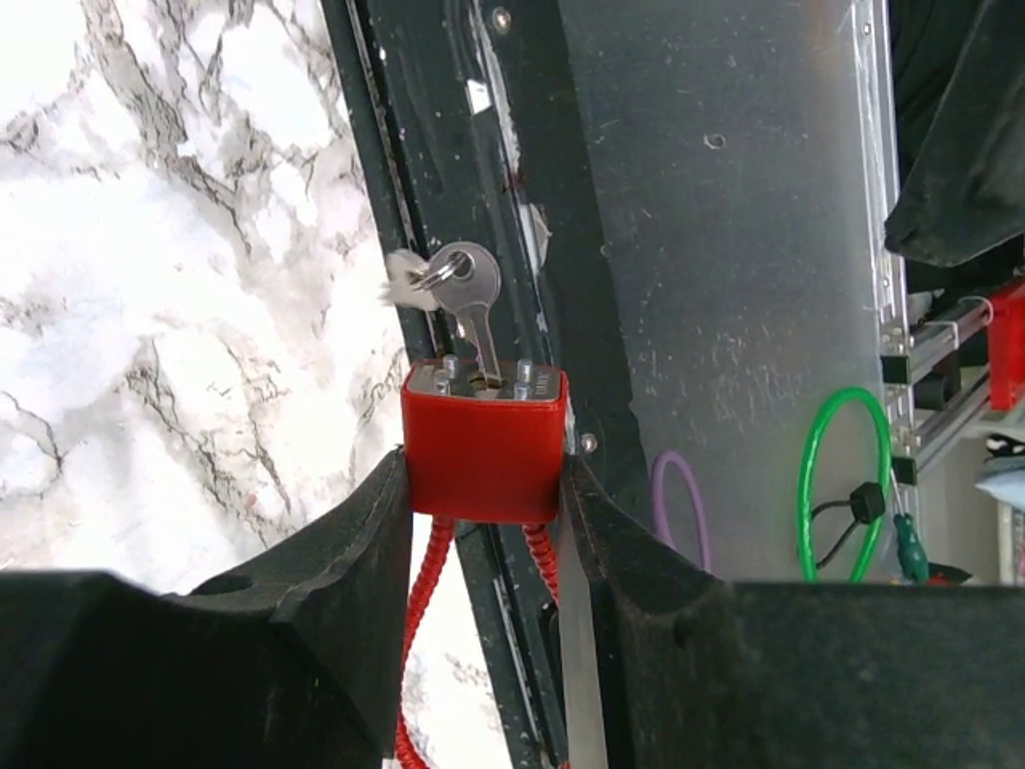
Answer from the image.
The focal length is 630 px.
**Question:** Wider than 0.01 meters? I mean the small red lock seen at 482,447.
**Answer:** yes

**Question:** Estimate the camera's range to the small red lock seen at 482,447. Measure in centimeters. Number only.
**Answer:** 12.5

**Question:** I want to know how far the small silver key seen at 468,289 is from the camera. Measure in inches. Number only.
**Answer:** 5.0

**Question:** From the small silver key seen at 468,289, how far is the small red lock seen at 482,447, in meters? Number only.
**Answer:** 0.032

